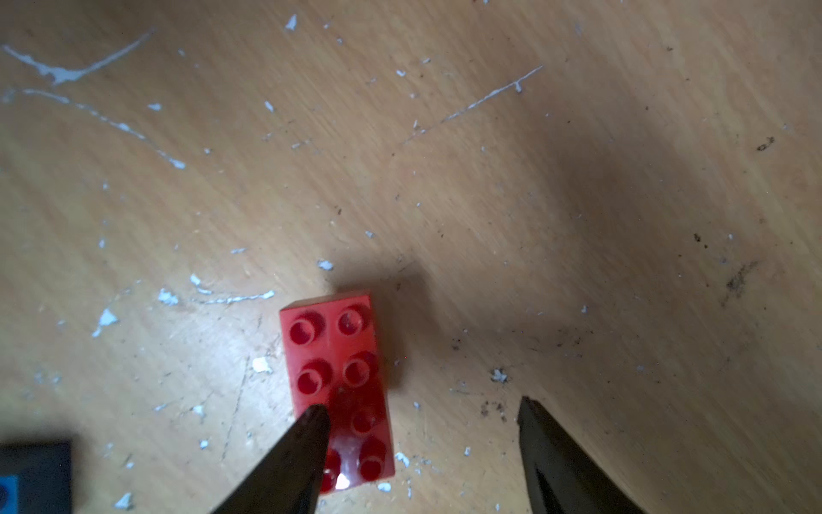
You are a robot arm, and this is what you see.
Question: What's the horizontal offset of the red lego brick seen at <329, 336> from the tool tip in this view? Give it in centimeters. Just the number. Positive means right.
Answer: -3.0

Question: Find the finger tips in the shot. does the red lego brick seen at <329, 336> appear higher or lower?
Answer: higher

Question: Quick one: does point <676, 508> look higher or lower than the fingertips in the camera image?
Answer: lower

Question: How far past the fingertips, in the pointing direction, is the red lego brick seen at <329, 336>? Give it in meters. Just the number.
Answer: 0.015

